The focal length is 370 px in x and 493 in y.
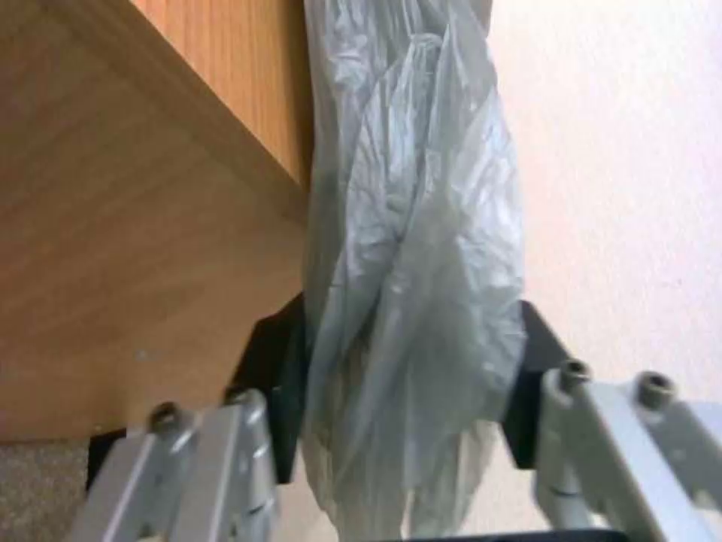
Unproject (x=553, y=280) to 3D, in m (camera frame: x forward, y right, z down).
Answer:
(0.290, 0.153, 0.004)

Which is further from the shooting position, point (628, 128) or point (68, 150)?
point (628, 128)

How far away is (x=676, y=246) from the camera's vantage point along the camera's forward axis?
262mm

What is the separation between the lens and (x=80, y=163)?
0.347ft

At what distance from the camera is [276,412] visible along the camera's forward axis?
3.48 inches

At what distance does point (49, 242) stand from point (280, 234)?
84 millimetres

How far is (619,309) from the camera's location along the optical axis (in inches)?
10.57

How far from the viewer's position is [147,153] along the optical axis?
0.351ft

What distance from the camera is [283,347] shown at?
0.10 m

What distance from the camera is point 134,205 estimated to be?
125 millimetres

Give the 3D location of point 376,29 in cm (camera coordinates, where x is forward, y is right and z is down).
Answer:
(10.7, 0.4, -5.4)

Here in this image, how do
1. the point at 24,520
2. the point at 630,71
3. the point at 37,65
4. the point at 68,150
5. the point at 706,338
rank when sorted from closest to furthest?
the point at 37,65 < the point at 68,150 < the point at 706,338 < the point at 630,71 < the point at 24,520

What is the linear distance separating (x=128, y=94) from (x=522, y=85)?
1.088 ft

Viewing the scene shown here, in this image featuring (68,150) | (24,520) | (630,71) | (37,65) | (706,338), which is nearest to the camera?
(37,65)

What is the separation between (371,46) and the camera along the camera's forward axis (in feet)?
0.35

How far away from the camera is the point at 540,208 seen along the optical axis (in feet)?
1.00

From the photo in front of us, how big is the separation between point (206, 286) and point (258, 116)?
9.4cm

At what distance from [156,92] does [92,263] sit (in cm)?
9.0

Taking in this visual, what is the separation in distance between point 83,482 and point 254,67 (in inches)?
19.63

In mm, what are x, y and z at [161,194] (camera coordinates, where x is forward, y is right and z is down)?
(123, -67, -20)

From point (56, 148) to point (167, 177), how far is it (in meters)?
0.03

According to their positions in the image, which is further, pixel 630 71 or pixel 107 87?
pixel 630 71

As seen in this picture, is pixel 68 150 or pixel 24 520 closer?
pixel 68 150
